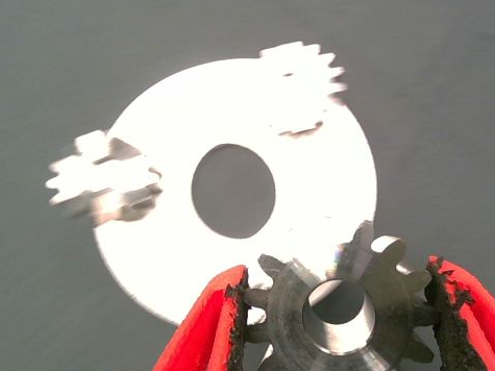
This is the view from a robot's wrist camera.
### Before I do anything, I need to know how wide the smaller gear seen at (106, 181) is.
45 millimetres

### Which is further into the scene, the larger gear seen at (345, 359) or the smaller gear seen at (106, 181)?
the smaller gear

